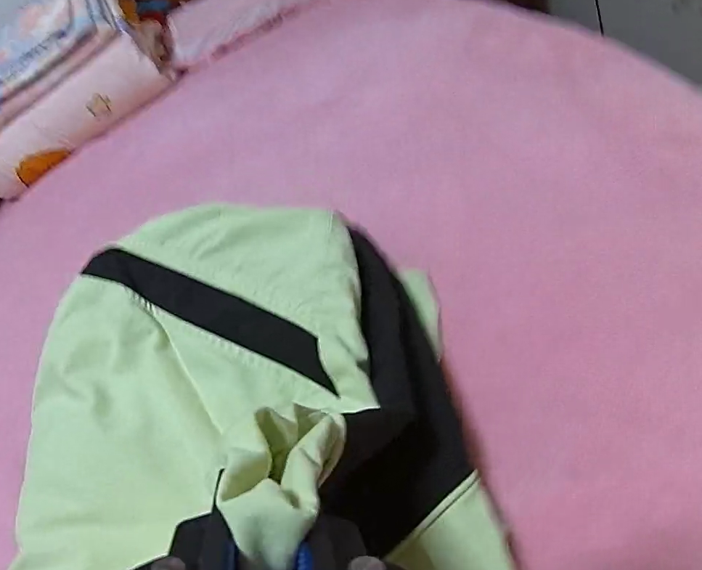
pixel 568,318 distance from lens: 9 in.
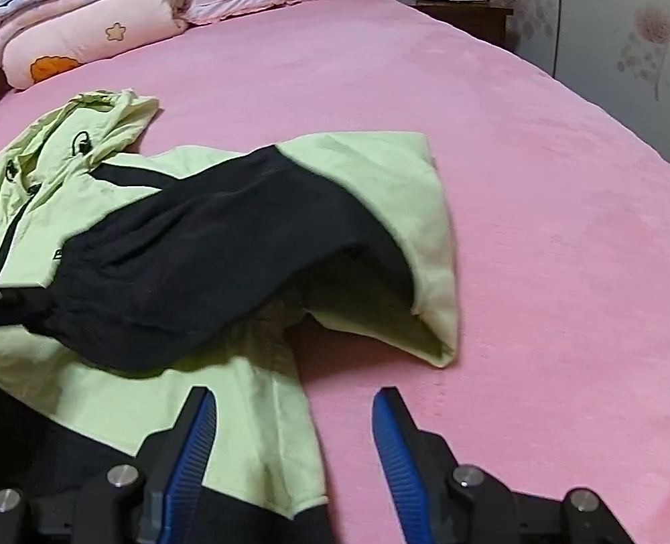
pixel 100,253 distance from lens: 10 in.
